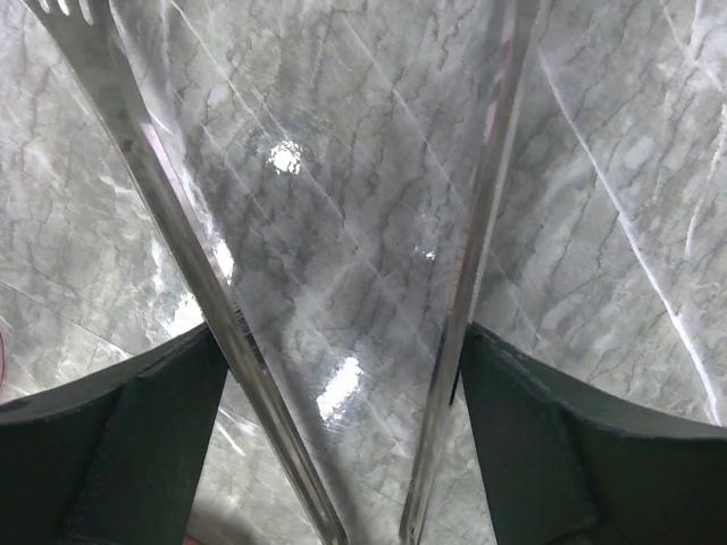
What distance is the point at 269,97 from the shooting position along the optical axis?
12.9 centimetres

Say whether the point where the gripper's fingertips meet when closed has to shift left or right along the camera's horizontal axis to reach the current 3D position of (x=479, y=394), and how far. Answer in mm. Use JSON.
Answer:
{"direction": "right", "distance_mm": 39}

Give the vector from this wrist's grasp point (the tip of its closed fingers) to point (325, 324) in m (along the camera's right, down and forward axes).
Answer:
(-0.007, -0.001, 0.003)

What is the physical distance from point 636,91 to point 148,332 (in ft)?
0.57

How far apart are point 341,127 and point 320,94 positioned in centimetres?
1.1

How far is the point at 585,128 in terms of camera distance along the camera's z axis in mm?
131

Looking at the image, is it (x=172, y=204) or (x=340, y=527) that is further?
(x=340, y=527)

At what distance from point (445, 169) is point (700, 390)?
125 millimetres

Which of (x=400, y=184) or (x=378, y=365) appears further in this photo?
(x=378, y=365)

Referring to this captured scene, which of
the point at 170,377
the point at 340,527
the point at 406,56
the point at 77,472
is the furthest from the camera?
the point at 340,527

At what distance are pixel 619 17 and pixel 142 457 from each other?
0.535 ft

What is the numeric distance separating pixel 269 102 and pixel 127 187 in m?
0.05

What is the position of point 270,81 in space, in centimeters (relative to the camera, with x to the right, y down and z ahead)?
(-2.6, -5.6, 12.8)

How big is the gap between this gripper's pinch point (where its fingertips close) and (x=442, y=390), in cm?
4.3

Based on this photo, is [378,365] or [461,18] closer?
[461,18]

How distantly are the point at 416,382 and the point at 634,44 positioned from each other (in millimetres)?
123

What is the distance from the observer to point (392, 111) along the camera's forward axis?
13.0 centimetres

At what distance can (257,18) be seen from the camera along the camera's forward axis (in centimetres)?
12.3

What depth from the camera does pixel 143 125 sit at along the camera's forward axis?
0.13 meters

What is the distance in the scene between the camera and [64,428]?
68 millimetres

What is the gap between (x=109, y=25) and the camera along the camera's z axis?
0.12 m

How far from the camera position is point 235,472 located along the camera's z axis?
0.568ft

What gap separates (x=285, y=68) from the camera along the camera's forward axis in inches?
4.99

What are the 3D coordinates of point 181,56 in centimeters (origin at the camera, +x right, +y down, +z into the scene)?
(-5.2, -6.3, 12.6)

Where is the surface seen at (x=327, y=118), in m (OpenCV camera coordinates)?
(-0.010, -0.046, 0.131)

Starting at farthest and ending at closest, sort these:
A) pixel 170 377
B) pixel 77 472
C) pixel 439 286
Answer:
pixel 439 286 → pixel 170 377 → pixel 77 472

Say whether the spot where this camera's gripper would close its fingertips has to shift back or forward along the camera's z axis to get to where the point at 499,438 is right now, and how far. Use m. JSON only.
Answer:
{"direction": "back", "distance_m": 0.042}
